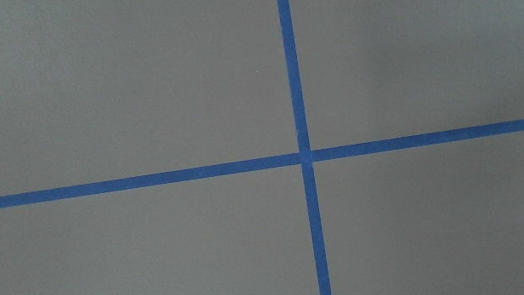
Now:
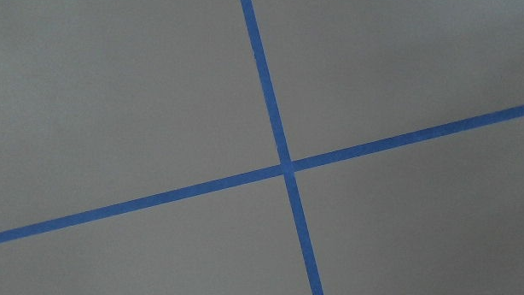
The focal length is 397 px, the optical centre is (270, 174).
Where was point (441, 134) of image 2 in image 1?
[469, 137]
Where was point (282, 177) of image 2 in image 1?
[299, 166]
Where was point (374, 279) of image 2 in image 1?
[384, 279]
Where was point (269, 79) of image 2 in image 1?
[295, 59]
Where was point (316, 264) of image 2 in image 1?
[326, 260]
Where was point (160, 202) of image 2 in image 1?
[167, 181]
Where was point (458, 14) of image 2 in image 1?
[503, 12]
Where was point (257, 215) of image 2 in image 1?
[269, 203]
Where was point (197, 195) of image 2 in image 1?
[207, 177]
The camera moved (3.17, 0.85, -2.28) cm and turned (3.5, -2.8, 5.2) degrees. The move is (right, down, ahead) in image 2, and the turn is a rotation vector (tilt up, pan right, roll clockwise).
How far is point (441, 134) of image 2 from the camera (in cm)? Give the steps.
Same point in image 1: (469, 137)
Lens distortion: small
With the camera's turn undone = (469, 137) rotated by (-3.5, 2.8, -5.2) degrees = (490, 142)
Shift in x = 490 − 441 = 49 px
Pixels from centre = 490 − 270 = 220 px
Depth = (focal length × move right − pixels from centre × move ahead) ÷ shift = (397 × 3.17 − 220 × (-2.28)) ÷ 49 = (1258.49 − (-501.6)) ÷ 49 = 1760.09 ÷ 49 = 35.9 cm
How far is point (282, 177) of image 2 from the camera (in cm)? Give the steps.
Same point in image 1: (299, 166)
Lens distortion: small
With the camera's turn undone = (299, 166) rotated by (-3.5, 2.8, -5.2) degrees = (319, 187)
Shift in x = 319 − 282 = 37 px
Pixels from centre = 319 − 270 = 49 px
Depth = (focal length × move right − pixels from centre × move ahead) ÷ shift = (397 × 3.17 − 49 × (-2.28)) ÷ 37 = (1258.49 − (-111.72)) ÷ 37 = 1370.21 ÷ 37 = 37.0 cm
